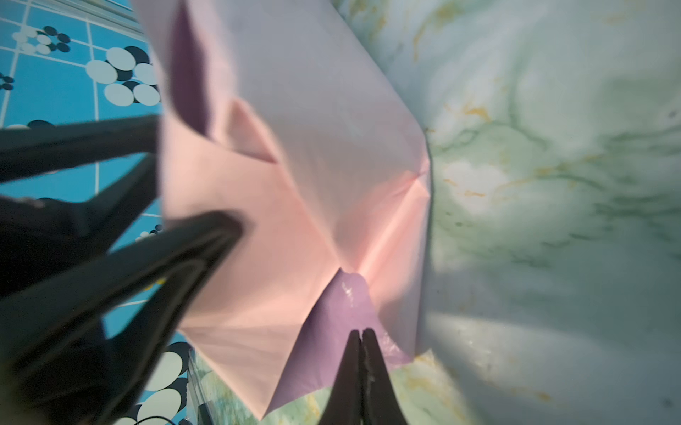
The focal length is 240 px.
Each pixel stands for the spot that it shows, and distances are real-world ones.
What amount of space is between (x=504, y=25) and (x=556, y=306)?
3.29 inches

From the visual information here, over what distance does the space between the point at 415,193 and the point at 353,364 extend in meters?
0.061

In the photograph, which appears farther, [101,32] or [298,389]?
[101,32]

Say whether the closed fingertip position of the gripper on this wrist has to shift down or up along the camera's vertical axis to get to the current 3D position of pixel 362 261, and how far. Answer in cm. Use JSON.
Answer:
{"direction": "up", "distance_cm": 2.6}

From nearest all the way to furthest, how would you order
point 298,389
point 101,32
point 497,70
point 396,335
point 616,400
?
point 616,400 → point 497,70 → point 396,335 → point 298,389 → point 101,32

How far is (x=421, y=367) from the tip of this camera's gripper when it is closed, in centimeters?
2.9

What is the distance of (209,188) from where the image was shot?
0.070 metres

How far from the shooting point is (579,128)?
64 millimetres

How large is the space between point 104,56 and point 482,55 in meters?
0.796

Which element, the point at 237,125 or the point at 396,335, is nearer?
the point at 237,125

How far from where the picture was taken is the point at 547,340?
6.8 centimetres

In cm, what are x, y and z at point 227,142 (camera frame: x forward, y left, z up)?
(6.4, 3.6, 1.6)

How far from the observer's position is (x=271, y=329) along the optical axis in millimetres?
132

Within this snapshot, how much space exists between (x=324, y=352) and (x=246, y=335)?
0.047 meters

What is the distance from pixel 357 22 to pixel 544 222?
13.3cm

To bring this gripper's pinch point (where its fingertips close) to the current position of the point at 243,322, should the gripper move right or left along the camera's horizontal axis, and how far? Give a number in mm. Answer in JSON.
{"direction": "left", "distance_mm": 61}

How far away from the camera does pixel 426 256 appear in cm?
9.7

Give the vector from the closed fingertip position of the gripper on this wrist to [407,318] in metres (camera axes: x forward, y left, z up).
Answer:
(0.007, -0.021, 0.006)

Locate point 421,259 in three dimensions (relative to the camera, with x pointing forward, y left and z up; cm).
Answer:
(9.7, -2.5, -2.0)

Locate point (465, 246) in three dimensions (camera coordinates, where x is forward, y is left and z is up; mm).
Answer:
(86, -37, -14)

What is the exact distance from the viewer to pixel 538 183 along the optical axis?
0.070 m

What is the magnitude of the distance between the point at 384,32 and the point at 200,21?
86 millimetres

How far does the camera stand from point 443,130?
93mm

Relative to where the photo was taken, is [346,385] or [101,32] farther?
[101,32]

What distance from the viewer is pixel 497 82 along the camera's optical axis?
79mm

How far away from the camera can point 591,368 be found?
0.199 ft

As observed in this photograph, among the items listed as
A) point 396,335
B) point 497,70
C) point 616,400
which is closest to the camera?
point 616,400
